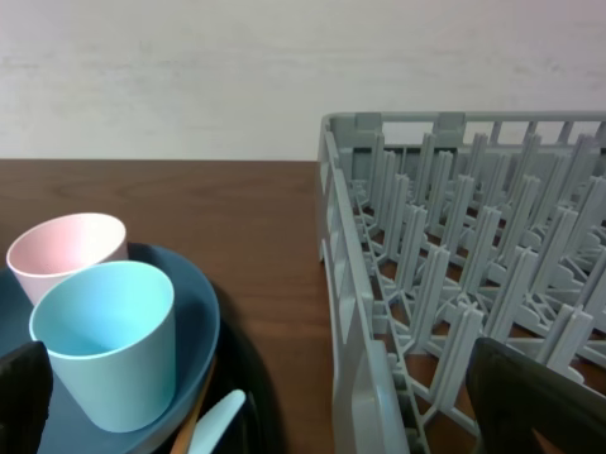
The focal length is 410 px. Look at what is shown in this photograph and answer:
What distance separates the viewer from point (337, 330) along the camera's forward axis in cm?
26.6

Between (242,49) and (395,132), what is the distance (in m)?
0.225

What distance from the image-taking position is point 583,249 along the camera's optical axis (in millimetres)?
403

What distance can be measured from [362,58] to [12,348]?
0.496 meters

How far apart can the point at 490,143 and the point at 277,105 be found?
0.271 metres

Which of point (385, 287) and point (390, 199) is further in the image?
point (390, 199)

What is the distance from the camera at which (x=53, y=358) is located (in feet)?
0.587

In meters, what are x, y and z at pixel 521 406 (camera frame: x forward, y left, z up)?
(0.081, -0.041, -0.034)

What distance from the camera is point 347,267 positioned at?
24.6cm

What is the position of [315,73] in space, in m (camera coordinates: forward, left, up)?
(0.549, -0.015, 0.204)

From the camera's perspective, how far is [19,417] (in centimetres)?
7.7

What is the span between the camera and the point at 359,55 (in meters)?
0.537

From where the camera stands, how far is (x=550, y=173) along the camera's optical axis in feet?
1.442

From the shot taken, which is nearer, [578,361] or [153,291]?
[153,291]

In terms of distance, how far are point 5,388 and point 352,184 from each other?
1.477ft

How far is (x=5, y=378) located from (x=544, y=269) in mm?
359

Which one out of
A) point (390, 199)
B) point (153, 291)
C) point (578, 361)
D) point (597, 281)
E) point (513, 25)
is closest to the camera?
point (153, 291)

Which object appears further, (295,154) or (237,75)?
(295,154)

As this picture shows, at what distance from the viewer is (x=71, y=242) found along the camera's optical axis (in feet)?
0.923

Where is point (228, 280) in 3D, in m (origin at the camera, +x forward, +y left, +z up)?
(0.377, 0.070, -0.049)

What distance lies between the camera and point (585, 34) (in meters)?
0.530

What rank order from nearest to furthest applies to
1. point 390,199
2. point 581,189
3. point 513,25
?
point 390,199 < point 581,189 < point 513,25

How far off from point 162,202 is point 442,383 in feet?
1.240
